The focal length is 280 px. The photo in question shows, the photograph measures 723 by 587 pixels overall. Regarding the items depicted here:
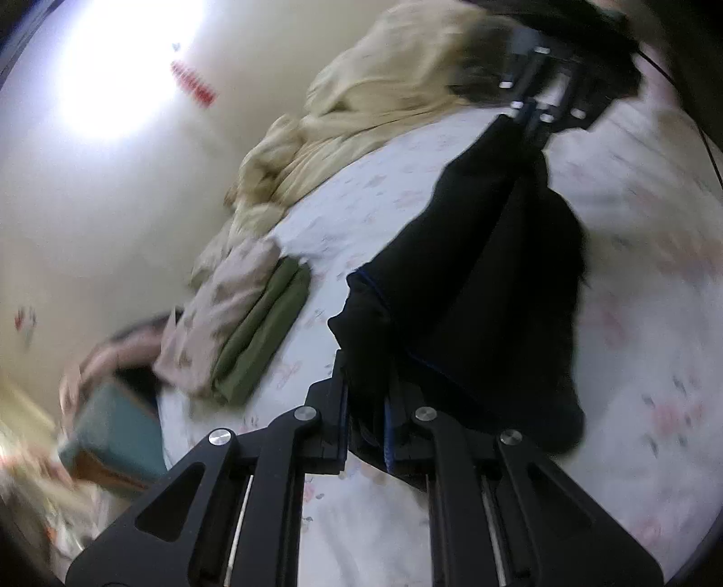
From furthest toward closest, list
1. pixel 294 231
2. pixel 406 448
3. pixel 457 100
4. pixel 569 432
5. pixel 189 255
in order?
pixel 189 255, pixel 294 231, pixel 457 100, pixel 569 432, pixel 406 448

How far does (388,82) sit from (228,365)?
0.73 metres

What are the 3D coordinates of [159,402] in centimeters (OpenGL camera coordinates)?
(-61.0, -33.5, -61.3)

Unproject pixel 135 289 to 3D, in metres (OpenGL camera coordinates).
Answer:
(-1.235, 0.004, -1.128)

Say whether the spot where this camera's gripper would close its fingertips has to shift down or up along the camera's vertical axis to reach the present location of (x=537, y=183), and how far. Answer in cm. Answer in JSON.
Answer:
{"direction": "up", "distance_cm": 11.9}

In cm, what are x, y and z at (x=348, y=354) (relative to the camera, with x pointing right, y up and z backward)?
(-0.6, -2.4, -10.3)

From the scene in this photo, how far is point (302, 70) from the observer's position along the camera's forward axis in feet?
3.32

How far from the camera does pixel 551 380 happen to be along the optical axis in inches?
5.53

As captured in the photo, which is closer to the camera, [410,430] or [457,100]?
[410,430]

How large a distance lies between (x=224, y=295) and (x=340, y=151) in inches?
23.35

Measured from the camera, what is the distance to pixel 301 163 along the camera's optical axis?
933 mm

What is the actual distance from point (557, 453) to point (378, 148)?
0.79 m

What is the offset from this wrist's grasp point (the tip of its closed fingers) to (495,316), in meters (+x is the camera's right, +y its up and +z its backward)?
(0.075, 0.020, -0.015)

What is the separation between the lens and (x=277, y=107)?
1.26 meters

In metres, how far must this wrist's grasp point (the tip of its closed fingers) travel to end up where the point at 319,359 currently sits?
0.21

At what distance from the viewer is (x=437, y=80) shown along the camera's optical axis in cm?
51.4

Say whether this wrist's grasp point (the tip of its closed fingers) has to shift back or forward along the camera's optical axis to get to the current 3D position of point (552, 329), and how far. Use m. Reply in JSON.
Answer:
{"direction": "forward", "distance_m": 0.029}

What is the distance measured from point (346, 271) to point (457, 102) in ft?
1.65

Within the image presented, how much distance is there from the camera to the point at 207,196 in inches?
57.73

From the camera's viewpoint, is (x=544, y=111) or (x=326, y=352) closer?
(x=544, y=111)

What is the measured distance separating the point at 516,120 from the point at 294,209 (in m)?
0.85

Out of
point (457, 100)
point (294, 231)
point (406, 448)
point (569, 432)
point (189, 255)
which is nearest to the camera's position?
point (406, 448)

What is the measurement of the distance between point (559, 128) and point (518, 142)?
37mm

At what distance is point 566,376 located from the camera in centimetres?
13.8

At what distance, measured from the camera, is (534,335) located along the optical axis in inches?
6.09

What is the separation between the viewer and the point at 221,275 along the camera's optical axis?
47.3cm

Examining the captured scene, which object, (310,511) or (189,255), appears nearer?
(310,511)
